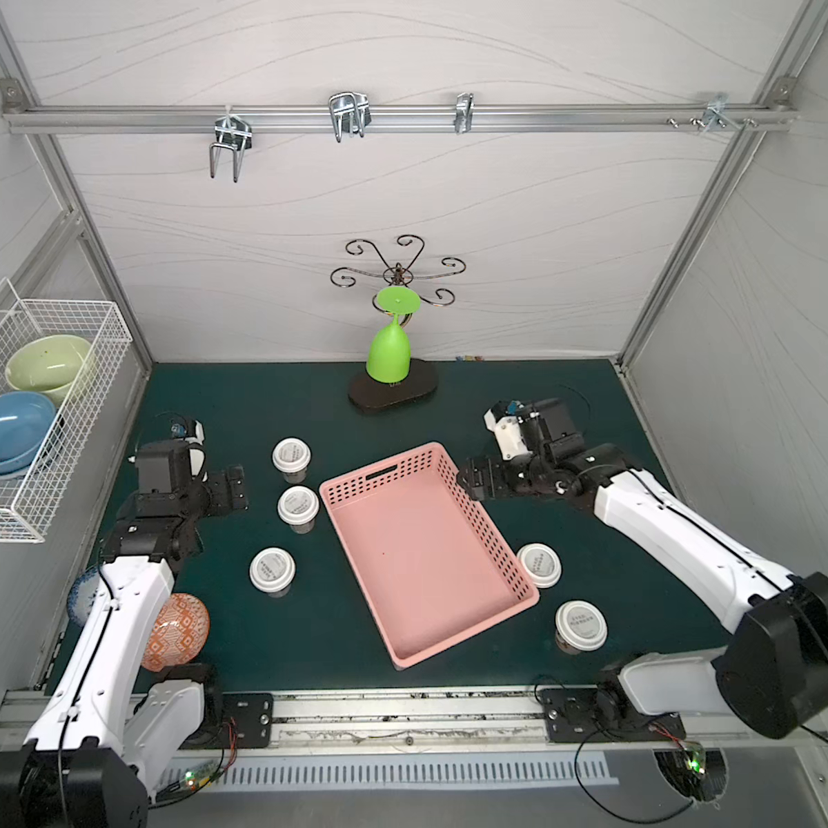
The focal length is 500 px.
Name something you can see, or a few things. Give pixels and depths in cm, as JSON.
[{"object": "blue bowl", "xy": [3, 434], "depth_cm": 66.4}, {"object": "aluminium base rail", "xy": [301, 719], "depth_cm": 76.4}, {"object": "bronze scroll stand rod", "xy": [403, 279], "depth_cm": 94.0}, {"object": "metal hook", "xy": [715, 110], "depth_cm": 78.2}, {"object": "single metal hook", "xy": [463, 115], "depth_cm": 79.9}, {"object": "aluminium top rail", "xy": [16, 117], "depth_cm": 78.6}]
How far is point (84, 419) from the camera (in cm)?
69.9
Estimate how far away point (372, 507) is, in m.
0.99
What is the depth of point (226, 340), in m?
1.23
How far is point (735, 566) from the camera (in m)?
0.46
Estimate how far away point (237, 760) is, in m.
0.72
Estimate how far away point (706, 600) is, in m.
0.48
